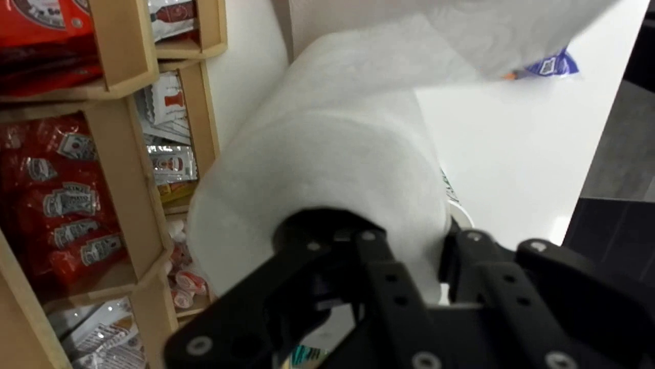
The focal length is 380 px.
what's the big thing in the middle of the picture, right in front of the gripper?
it's a roll of paper towels.
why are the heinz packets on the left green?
they aren't green, the heinz packets on the left are red.
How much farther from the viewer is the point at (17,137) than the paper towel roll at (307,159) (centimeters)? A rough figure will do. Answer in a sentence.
The point at (17,137) is farther by 12 cm.
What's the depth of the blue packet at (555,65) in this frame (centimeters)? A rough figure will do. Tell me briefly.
33 cm.
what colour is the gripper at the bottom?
the gripper is black.
